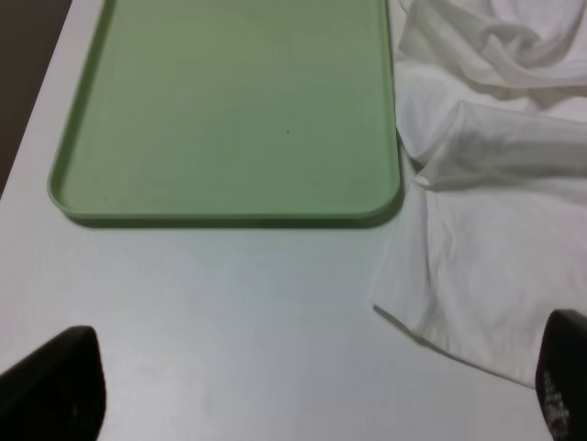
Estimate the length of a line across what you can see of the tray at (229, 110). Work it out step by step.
True size ≈ 26.6 cm
Edge pixels: (70, 113), (394, 113)
Size in pixels = 394 − 70 = 324 px
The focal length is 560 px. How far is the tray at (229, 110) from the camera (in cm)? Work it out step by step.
Depth = focal length × true size / size in pixels = 560 × 26.6 / 324 = 46.0 cm
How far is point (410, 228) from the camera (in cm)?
40.2
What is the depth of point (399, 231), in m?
0.401
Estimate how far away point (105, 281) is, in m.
0.390
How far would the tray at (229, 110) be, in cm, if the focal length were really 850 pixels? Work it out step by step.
Depth = focal length × true size / size in pixels = 850 × 26.6 / 324 = 69.8 cm
